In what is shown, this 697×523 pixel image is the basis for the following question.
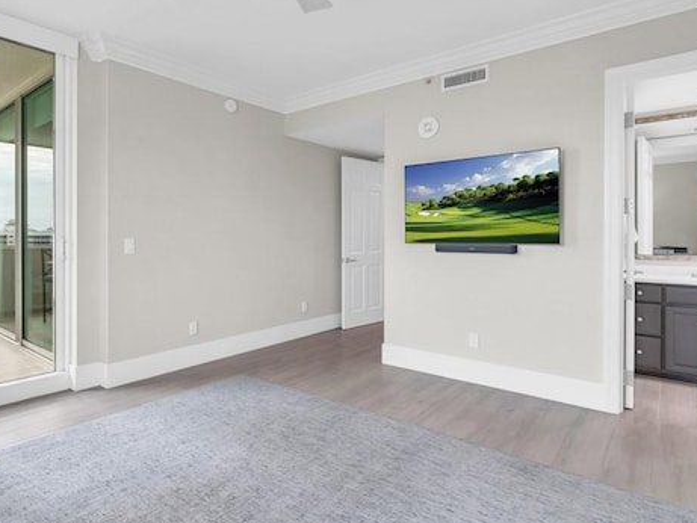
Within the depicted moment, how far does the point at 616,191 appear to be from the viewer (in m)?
3.40

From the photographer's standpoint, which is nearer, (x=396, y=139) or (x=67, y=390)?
(x=67, y=390)

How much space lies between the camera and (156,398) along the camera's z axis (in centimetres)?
338

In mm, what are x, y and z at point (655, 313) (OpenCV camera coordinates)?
(2637, 438, 4306)

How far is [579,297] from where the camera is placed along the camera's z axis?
3.55 metres

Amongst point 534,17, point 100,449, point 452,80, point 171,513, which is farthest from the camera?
point 452,80

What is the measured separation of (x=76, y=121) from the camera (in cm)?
337

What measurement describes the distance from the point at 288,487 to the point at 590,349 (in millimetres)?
2440

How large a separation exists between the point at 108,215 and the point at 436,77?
10.1 feet

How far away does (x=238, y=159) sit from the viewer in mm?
4638

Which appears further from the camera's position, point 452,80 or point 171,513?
point 452,80

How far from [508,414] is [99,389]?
10.3 ft

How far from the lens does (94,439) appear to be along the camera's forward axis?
2.64m

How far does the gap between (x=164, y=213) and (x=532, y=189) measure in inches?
122

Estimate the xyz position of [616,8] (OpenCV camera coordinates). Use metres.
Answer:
(1.81, -1.74, 3.24)

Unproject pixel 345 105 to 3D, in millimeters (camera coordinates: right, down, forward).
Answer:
(-50, -1656, 4698)

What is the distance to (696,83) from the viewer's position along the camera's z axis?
395cm

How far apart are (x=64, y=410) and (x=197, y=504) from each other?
5.46 feet

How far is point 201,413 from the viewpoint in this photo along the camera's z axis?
310 cm

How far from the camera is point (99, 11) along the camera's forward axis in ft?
9.62

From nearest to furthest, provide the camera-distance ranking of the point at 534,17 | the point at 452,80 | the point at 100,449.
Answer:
the point at 100,449 → the point at 534,17 → the point at 452,80

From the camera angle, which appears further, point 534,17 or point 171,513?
point 534,17

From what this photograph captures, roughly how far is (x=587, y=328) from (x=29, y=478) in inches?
144
